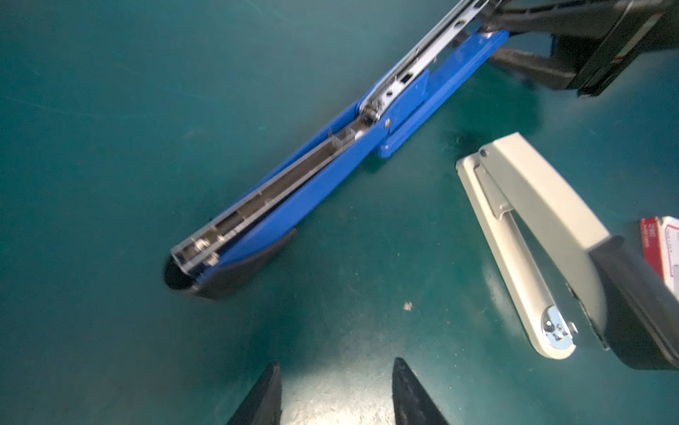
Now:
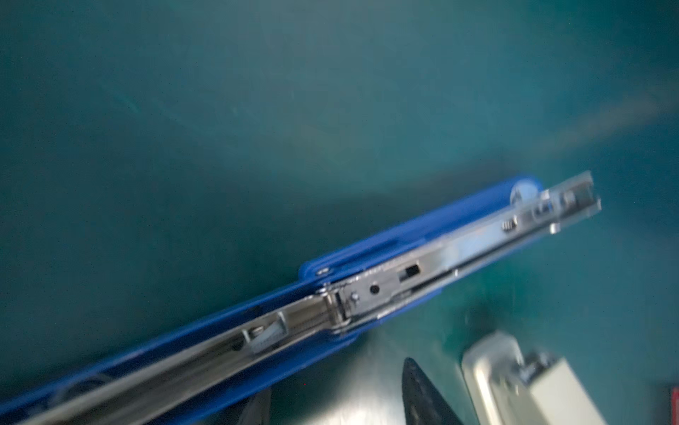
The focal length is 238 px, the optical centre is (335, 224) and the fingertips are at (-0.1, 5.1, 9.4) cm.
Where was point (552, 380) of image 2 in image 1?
[508, 139]
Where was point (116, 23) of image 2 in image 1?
out of view
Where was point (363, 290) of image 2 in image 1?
[384, 97]
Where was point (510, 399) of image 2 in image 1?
[485, 167]
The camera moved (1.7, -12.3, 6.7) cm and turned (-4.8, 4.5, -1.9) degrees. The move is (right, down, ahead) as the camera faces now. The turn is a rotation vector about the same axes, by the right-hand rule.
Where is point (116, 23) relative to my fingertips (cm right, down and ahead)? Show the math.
Match in image 1: out of view, so can't triangulate
Depth ≈ 9.3 cm
Right of the camera ≈ -8.6 cm
Down from the camera ≈ -7.4 cm
From the fingertips = (right, down, depth) - fingertips = (-8.6, -7.4, 9.3) - (-0.1, 5.1, 9.4) = (-8.5, -12.5, -0.1) cm
Is that point where the fingertips would close? no
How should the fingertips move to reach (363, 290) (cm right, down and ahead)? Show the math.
Match in image 1: (384, 97)
Lens distortion: small, but non-square pixels can throw off triangulation
Depth ≈ 9.0 cm
Right of the camera ≈ 1.1 cm
Down from the camera ≈ 2.3 cm
From the fingertips = (right, down, depth) - fingertips = (1.1, 2.3, 9.0) - (-0.1, 5.1, 9.4) = (1.2, -2.8, -0.4) cm
Is that point where the fingertips would close? no
